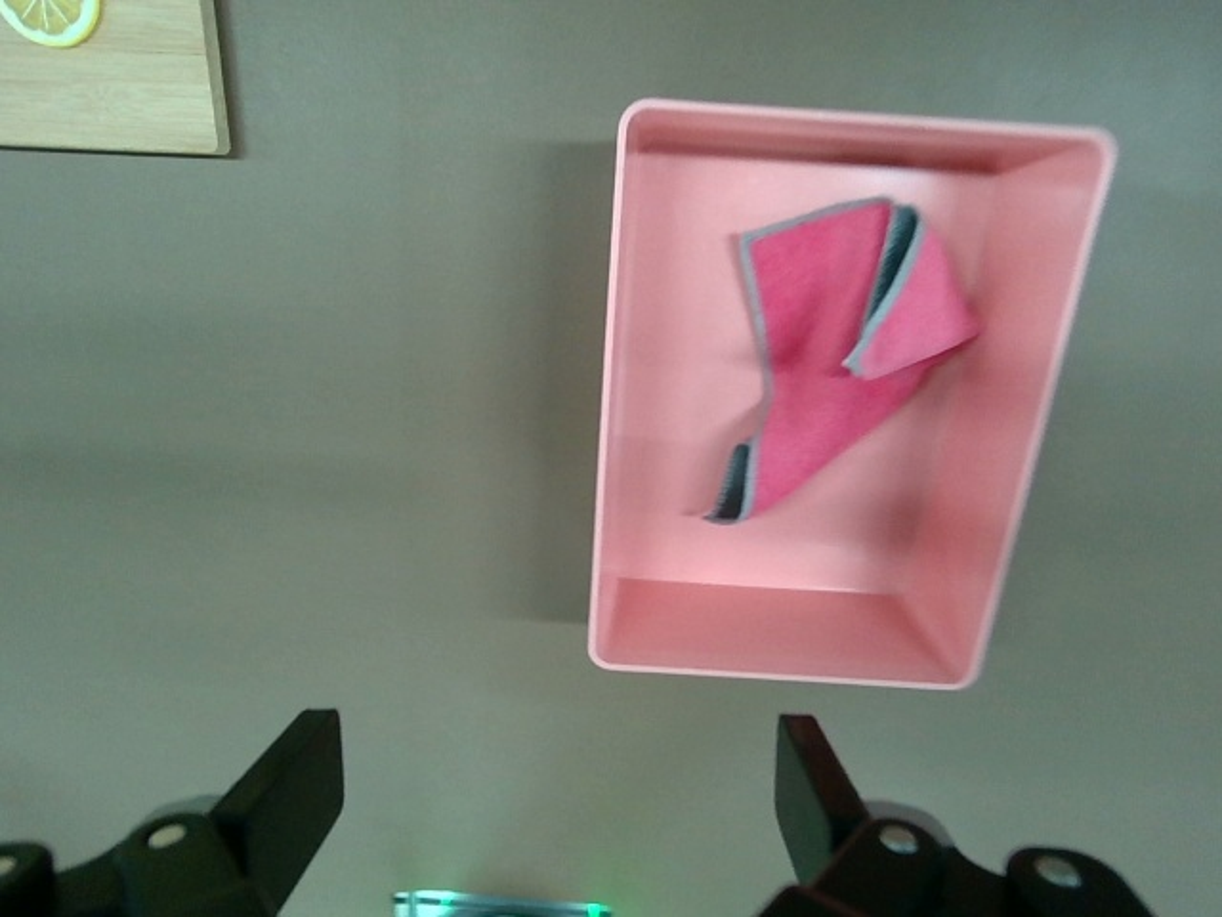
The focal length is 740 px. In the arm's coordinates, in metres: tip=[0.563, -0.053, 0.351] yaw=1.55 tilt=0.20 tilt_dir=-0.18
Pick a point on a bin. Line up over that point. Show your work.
Bin: pixel (610, 383)
Going straight down, the gripper lands at: (605, 427)
Offset right in the picture ≈ 0.003 m
Offset up in the picture ≈ 0.024 m
Picture right, in the arm's axes = (cos(yaw), sin(yaw)) = (cos(1.55), sin(1.55)) = (0.021, 1.000)
Picture up, in the arm's axes = (-sin(yaw), cos(yaw)) = (-1.000, 0.021)
Move = offset right × picture right + offset up × picture up = 0.003 × (0.021, 1.000) + 0.024 × (-1.000, 0.021) = (-0.024, 0.004) m
New position = tip + move = (0.563, -0.053) + (-0.024, 0.004) = (0.539, -0.049) m
Distance to move = √((-0.024)² + 0.004²) = 0.024 m
Lined up to begin with (within 0.02 m)? 0.024 ≥ 0.02, so no
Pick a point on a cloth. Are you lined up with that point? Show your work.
Cloth: pixel (841, 365)
Going straight down, the gripper lands at: (605, 427)
Offset right in the picture ≈ 0.153 m
Offset up in the picture ≈ 0.015 m
Picture right, in the arm's axes = (cos(yaw), sin(yaw)) = (cos(1.55), sin(1.55)) = (0.021, 1.000)
Picture up, in the arm's axes = (-sin(yaw), cos(yaw)) = (-1.000, 0.021)
Move = offset right × picture right + offset up × picture up = 0.153 × (0.021, 1.000) + 0.015 × (-1.000, 0.021) = (-0.012, 0.153) m
New position = tip + move = (0.563, -0.053) + (-0.012, 0.153) = (0.551, 0.100) m
Distance to move = √((-0.012)² + 0.153²) = 0.153 m
Lined up (within 0.02 m)? 0.153 ≥ 0.02, so no
